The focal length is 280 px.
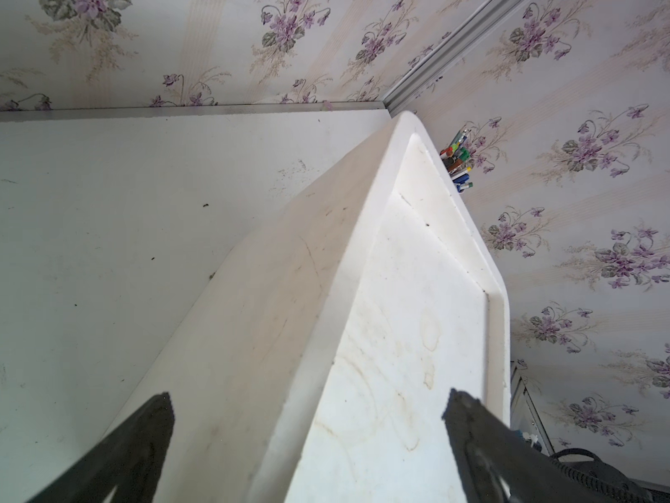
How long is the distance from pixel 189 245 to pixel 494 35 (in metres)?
0.732

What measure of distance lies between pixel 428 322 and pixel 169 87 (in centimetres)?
41.5

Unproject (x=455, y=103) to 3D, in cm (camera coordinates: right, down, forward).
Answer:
(29.0, -33.8, 70.9)

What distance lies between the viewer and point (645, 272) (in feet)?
1.980

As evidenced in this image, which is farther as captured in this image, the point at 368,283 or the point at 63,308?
the point at 63,308

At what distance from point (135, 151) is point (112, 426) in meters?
0.281

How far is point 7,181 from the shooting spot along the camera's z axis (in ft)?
0.804

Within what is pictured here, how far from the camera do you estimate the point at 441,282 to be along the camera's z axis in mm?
239

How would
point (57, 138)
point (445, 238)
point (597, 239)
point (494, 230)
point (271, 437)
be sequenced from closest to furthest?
point (271, 437), point (445, 238), point (57, 138), point (597, 239), point (494, 230)

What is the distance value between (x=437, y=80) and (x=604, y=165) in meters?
0.383

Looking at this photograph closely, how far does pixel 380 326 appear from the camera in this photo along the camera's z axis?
185 millimetres

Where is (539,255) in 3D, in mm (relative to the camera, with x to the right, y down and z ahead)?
(477, 7, 705)

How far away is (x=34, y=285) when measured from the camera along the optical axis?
0.242 metres

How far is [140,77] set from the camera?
325 millimetres

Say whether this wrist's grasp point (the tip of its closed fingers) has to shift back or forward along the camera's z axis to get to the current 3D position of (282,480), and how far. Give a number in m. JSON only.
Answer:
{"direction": "back", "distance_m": 0.018}

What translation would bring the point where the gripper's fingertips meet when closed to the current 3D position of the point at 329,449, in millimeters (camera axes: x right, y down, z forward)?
(4, 45, 50)

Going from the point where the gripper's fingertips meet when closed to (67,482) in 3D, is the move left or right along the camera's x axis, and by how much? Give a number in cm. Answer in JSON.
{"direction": "left", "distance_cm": 5.0}

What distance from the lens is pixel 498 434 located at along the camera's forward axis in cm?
7.7

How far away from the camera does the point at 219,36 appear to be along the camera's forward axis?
33.9 centimetres

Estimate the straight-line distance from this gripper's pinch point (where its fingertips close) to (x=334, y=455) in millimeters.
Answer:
70

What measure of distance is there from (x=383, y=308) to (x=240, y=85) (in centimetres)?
41.5

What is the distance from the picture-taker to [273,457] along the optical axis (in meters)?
0.078

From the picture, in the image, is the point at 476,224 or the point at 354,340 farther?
the point at 476,224

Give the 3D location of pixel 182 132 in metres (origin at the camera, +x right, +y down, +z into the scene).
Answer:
(-0.210, -0.154, 0.370)

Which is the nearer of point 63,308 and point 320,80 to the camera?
point 63,308

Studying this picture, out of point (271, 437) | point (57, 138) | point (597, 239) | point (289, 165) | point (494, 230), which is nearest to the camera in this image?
point (271, 437)

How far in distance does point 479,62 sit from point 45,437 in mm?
902
